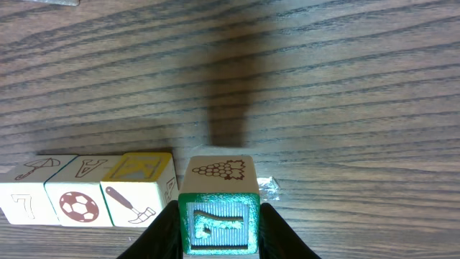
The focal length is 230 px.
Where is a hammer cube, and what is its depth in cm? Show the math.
Pixel: (139, 183)
Endpoints: (104, 195), (176, 183)
Size in the image = √((176 − 104)² + (195 − 183)²) = 73 px
Real size ≈ 3.8 cm
Depth = focal length × real size / size in the image = 230 × 3.8 / 73 = 12.0 cm
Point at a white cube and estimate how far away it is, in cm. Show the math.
Pixel: (27, 208)
Endpoints: (38, 155), (38, 224)
Size in the image = 224 − 155 = 69 px
Real size ≈ 4.0 cm
Depth = focal length × real size / size in the image = 230 × 4.0 / 69 = 13.3 cm
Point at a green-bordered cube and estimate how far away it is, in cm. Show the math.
Pixel: (219, 200)
Endpoints: (179, 205), (259, 205)
Size in the image = 259 − 179 = 80 px
Real size ≈ 2.8 cm
Depth = focal length × real size / size in the image = 230 × 2.8 / 80 = 8.1 cm
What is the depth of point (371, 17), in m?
0.105
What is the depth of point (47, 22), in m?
0.115
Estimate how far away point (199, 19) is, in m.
0.110
